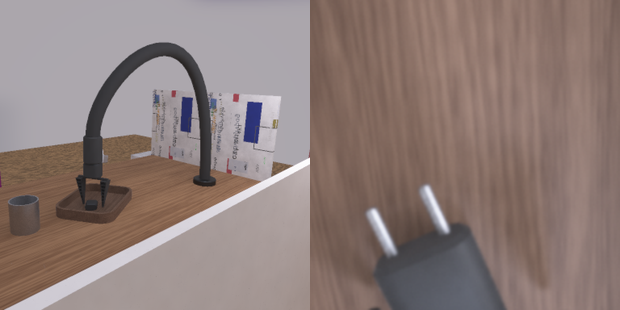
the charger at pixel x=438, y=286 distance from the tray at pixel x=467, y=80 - 6.7cm.
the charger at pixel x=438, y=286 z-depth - 11.0cm.
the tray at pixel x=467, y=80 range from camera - 12.5cm.
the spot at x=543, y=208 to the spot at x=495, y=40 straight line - 5.9cm.
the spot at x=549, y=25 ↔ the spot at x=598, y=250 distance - 8.0cm.
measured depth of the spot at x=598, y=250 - 13.4cm.
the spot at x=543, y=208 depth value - 13.1cm.
